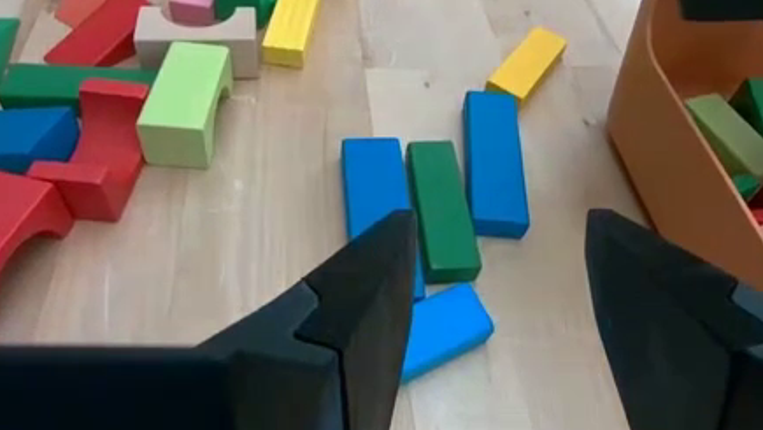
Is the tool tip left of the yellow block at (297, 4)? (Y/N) N
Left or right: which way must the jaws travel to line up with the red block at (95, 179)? left
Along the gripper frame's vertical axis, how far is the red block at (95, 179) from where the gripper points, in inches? 1.7 inches down
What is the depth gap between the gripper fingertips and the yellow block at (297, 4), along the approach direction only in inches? 10.1 inches
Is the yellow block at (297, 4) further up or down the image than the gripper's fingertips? up
